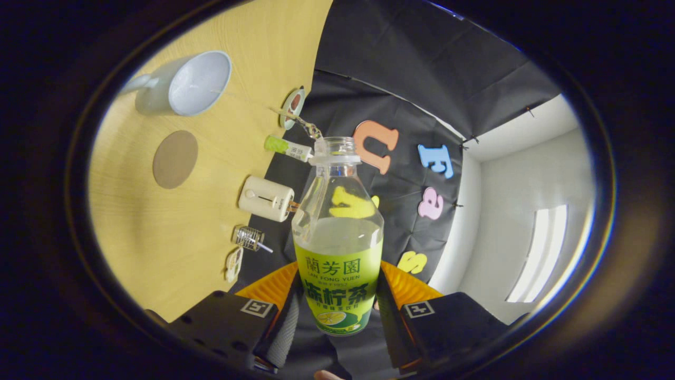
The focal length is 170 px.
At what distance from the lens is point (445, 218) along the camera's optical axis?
3.691 ft

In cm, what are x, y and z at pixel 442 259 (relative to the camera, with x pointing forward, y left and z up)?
(118.8, -88.1, -67.2)

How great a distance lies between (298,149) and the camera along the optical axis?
0.574 m

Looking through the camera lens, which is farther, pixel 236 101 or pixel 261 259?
pixel 261 259

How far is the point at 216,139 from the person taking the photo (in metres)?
0.251

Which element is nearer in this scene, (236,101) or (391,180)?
(236,101)

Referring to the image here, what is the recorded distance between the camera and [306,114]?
2.696 ft

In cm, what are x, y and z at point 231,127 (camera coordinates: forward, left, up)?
(28.6, 24.2, 16.4)

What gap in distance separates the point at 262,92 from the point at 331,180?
0.416 meters

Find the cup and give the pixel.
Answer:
(185, 84)

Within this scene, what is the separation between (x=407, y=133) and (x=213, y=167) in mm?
1121

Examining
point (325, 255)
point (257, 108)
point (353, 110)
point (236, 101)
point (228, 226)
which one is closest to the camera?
point (325, 255)

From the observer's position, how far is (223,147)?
0.292m

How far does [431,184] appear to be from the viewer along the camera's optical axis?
1.082m

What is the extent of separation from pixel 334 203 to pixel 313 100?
3.185ft

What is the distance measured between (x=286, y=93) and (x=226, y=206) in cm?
47.6

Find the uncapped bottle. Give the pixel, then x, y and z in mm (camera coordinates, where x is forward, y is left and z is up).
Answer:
[338, 248], at (91, 2, -36)

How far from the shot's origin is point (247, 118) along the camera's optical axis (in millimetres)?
331

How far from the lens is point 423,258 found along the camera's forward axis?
3.398ft
